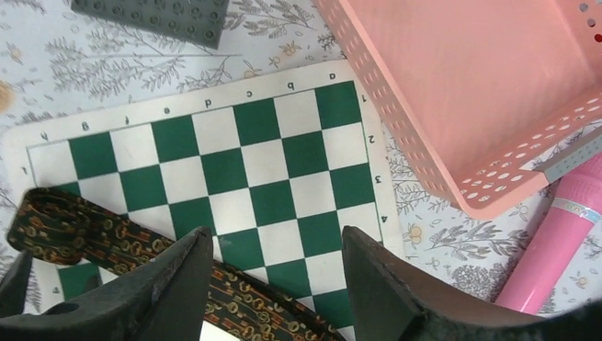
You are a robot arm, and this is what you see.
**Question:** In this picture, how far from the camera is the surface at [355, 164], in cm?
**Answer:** 36.6 cm

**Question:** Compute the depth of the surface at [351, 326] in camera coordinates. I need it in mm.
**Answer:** 372 mm

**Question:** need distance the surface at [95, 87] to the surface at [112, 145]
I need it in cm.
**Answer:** 5.3 cm

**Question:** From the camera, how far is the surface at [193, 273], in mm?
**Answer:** 115 mm

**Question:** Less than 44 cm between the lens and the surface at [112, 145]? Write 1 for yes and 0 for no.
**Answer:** 1

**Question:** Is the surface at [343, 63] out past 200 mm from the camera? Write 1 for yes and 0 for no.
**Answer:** 1

